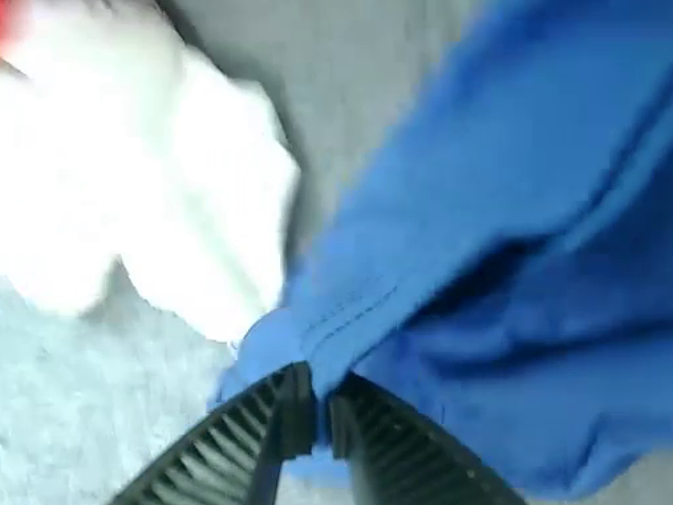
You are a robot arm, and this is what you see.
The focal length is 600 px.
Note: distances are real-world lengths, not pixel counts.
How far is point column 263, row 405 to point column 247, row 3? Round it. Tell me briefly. Roughly 17 cm.
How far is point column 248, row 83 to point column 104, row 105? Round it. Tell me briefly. Roughly 5 cm.
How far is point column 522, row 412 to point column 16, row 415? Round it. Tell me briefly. Roughly 27 cm.
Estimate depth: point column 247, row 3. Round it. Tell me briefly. Maybe 23 cm.
